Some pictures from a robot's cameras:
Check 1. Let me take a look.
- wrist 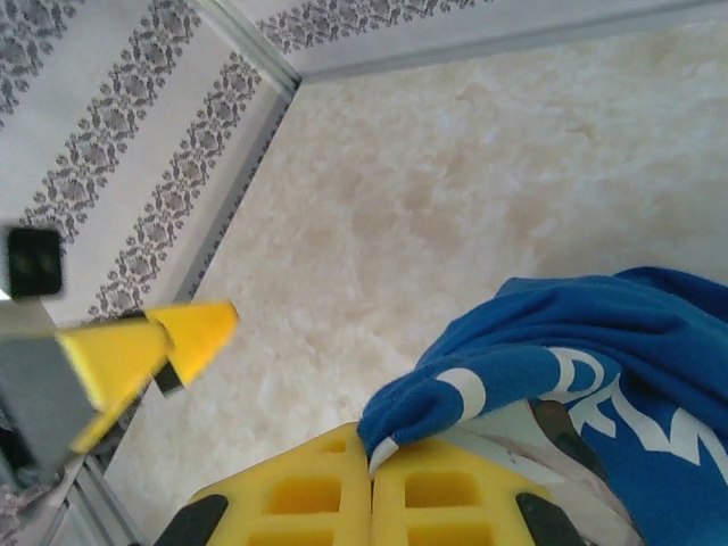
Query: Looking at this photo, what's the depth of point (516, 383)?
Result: About 3.5 inches.
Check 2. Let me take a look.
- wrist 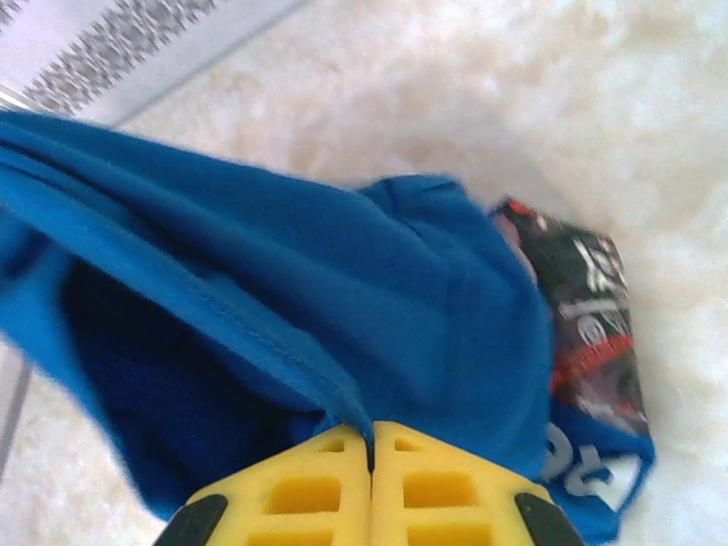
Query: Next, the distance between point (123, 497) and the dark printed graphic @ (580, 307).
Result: About 17.1 inches.
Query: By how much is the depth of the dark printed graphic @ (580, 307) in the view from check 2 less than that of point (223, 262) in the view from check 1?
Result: 19.7 inches.
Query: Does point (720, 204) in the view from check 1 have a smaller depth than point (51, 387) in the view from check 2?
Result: Yes.
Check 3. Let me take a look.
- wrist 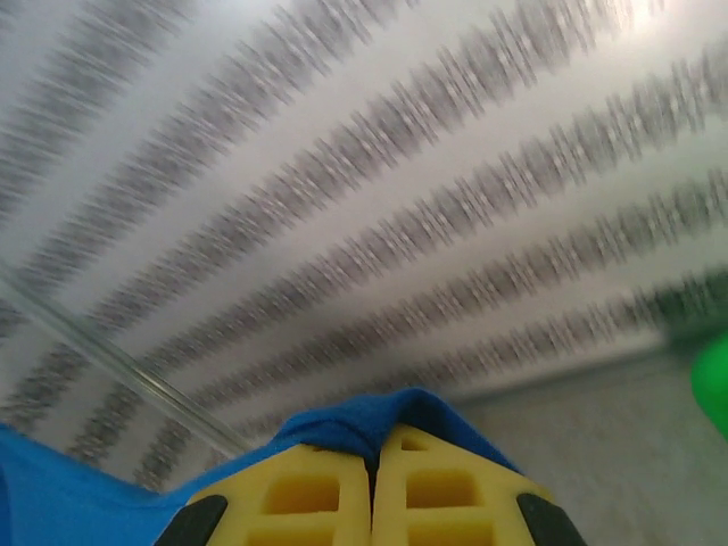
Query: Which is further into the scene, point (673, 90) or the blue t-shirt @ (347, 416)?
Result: Point (673, 90).
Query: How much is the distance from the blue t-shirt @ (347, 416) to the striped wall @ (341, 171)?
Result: About 20.3 inches.
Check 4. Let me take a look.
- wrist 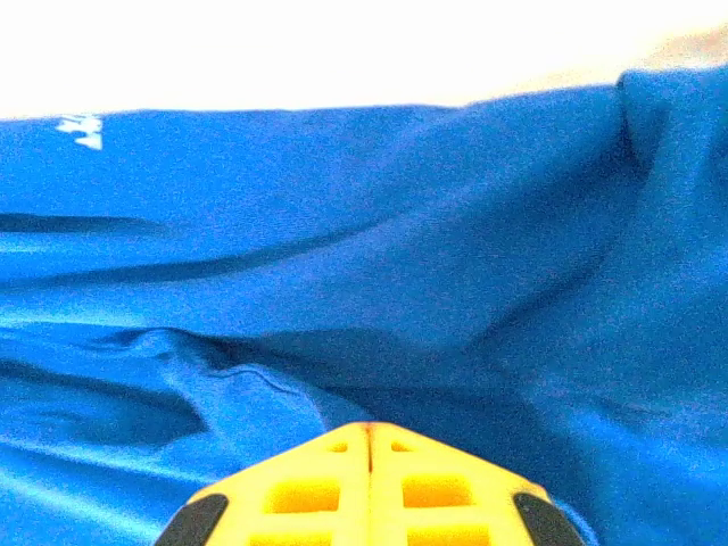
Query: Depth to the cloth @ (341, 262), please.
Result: About 5.3 inches.
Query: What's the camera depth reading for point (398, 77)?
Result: About 6.1 inches.
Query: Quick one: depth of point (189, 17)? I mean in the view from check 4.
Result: About 7.0 inches.
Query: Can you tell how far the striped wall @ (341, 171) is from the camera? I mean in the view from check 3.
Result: About 22.6 inches.
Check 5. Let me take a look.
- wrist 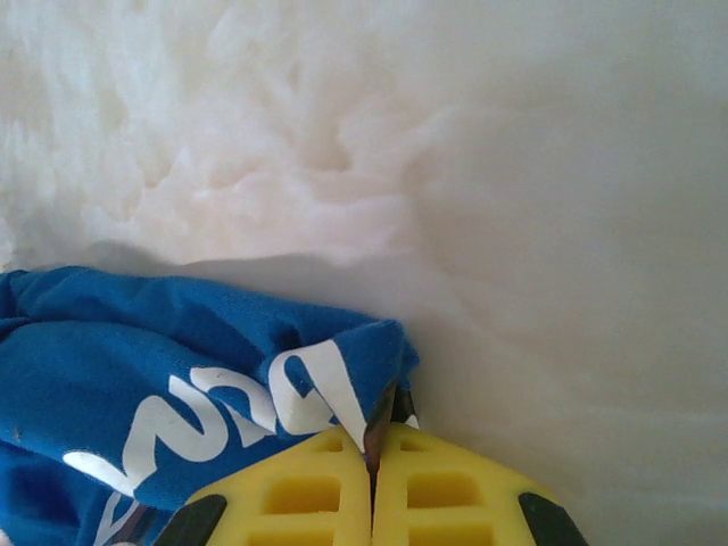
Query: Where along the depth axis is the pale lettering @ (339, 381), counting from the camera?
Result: About 3.3 inches.
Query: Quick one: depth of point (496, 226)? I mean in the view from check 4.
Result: About 4.9 inches.
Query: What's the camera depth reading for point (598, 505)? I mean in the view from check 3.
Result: About 21.6 inches.
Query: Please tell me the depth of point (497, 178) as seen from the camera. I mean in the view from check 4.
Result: About 4.7 inches.
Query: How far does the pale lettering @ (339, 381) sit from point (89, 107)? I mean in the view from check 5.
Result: About 5.6 inches.
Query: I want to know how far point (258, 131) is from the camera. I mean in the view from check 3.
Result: About 22.1 inches.
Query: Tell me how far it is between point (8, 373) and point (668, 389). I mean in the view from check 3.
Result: About 41.1 inches.
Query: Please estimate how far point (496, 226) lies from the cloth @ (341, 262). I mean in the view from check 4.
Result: About 1.8 inches.
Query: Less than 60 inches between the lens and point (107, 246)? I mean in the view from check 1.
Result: Yes.
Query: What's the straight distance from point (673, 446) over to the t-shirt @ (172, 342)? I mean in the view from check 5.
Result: About 4.7 inches.
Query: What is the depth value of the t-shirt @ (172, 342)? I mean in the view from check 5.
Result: About 5.1 inches.
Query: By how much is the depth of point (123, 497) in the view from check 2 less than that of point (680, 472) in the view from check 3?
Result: 4.0 inches.
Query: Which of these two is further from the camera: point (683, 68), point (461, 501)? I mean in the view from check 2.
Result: Point (683, 68).
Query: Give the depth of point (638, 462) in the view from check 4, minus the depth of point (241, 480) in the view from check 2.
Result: 2.1 inches.
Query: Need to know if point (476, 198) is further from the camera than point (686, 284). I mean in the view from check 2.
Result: Yes.
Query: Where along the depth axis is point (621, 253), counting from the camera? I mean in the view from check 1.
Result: About 14.1 inches.
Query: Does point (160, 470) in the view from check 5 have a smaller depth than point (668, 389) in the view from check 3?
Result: Yes.
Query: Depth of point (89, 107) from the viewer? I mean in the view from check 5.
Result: About 6.1 inches.
